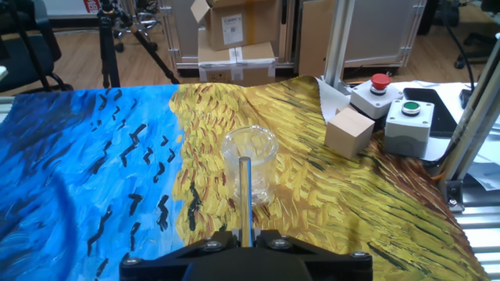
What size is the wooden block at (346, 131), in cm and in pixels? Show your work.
Actual size ≈ 8.6 cm
Edge pixels: (328, 121), (368, 144)
Size in the image = √((368 - 328)² + (144 - 121)²) = 46 px
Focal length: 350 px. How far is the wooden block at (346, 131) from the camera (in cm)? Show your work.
Distance from the camera = focal length · actual size / size in the image = 350 · 8.6 / 46 = 65.4 cm
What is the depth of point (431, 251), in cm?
50.6
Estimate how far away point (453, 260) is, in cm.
49.5
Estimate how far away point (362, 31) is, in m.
2.01
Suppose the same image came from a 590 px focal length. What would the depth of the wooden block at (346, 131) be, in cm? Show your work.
Distance from the camera = focal length · actual size / size in the image = 590 · 8.6 / 46 = 110.3 cm
